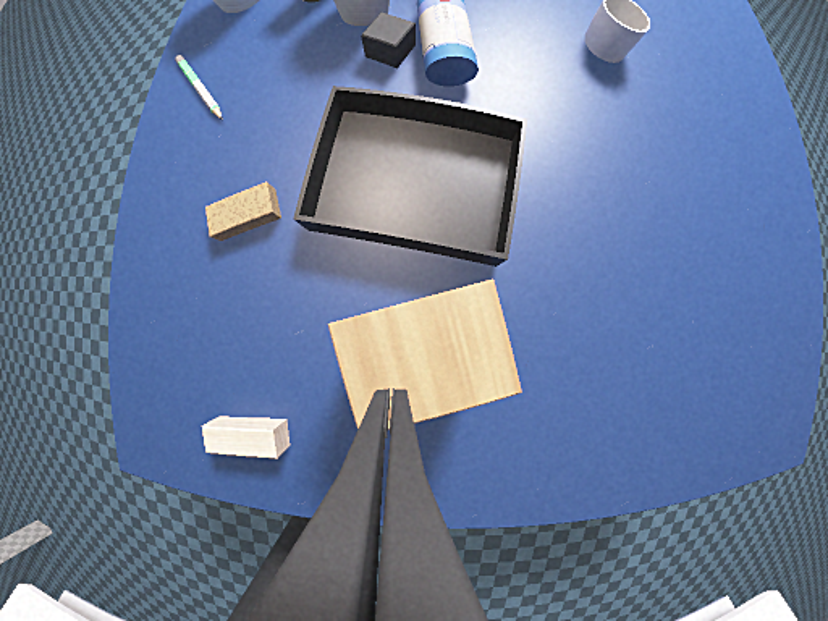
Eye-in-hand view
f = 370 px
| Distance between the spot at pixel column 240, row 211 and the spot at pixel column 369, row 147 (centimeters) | 12 cm |
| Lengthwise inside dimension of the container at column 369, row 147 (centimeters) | 15 cm |
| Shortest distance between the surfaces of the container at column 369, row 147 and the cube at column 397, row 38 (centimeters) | 5 cm |
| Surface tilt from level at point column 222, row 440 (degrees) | 0° |
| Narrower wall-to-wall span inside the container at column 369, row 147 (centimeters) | 11 cm |
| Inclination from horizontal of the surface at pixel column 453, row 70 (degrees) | 90° |
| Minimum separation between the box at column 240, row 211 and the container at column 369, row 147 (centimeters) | 3 cm |
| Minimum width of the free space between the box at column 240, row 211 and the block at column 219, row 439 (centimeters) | 16 cm |
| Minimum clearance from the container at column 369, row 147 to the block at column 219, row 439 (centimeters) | 16 cm |
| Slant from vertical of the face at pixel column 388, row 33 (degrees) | 89° |
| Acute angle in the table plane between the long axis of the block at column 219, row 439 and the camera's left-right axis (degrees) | 3° |
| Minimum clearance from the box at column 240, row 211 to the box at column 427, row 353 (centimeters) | 12 cm |
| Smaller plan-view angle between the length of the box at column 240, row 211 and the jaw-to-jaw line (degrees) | 13° |
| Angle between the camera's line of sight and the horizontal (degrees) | 89° |
